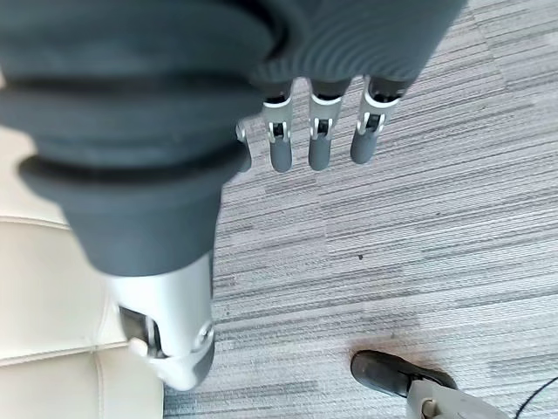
- What distance is the spot at pixel (429, 149) from the camera at? In meters, please. Digits only.
= 0.598
- what is distance of the spot at pixel (78, 291) to the camera
In meters, please. Digits only.
= 0.415
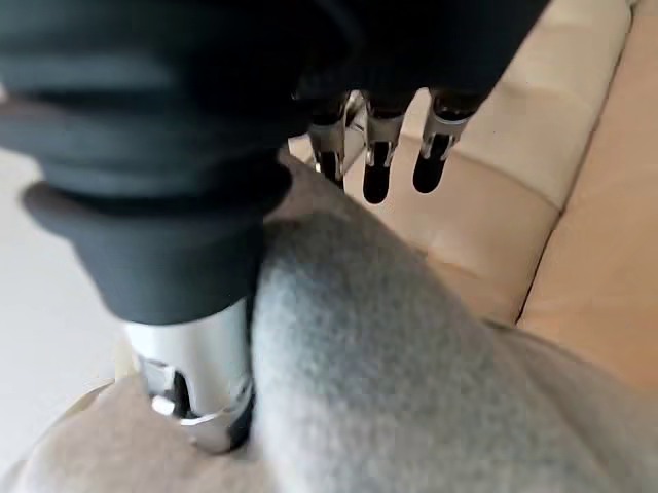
- What distance is the spot at pixel (451, 397) from the camera at? In meters, please. Digits only.
= 0.060
- what is distance of the spot at pixel (615, 177) to the camera
In meters, please. Digits only.
= 0.451
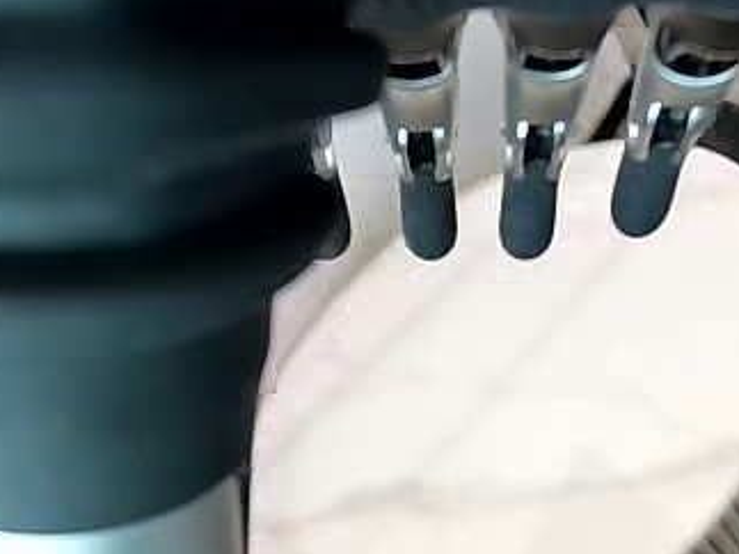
- What distance is the spot at pixel (110, 198) from the camera at? In meters, please. Digits only.
= 0.046
- what is distance of the spot at pixel (545, 10) to the camera
In meters, please. Digits only.
= 0.087
